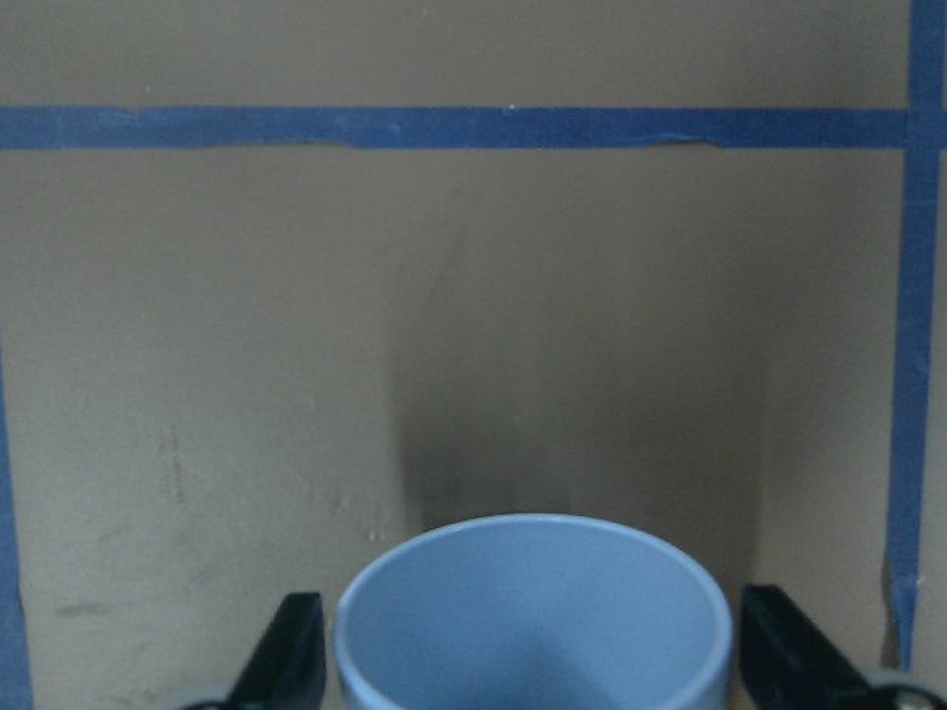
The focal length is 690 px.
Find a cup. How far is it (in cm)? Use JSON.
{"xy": [500, 613], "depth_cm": 16.5}
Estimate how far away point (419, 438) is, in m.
0.18
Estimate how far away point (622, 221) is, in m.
0.18
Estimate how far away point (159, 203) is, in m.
0.17
